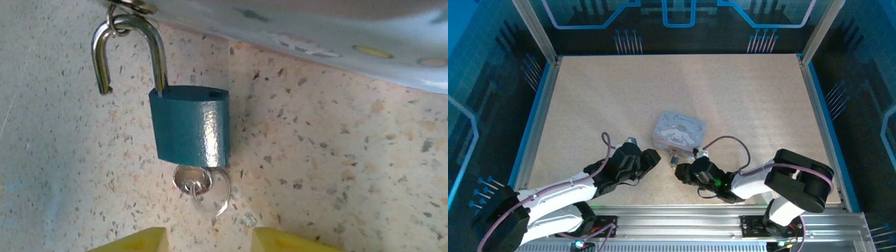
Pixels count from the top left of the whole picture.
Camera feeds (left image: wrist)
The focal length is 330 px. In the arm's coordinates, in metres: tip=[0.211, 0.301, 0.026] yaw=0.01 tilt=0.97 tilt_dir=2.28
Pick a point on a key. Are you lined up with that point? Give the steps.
Key: pixel (191, 179)
Where the gripper would land if lowered vertically: (247, 238)
Offset right in the image ≈ -0.023 m
Offset up in the image ≈ 0.019 m
Image right, in the arm's axes = (cos(yaw), sin(yaw)) = (cos(0.01), sin(0.01)) = (1.000, 0.010)
Image up, in the arm's axes = (-sin(yaw), cos(yaw)) = (-0.010, 1.000)
Move = offset right * image right + offset up * image up = -0.023 * (1.000, 0.010) + 0.019 * (-0.010, 1.000) = (-0.023, 0.019) m
Goal = tip + move = (0.211, 0.301) + (-0.023, 0.019) = (0.188, 0.320) m
Distance to move = sqrt((-0.023)^2 + 0.019^2) = 0.030 m
Lined up (within 0.02 m)? 0.030 >= 0.02, so no
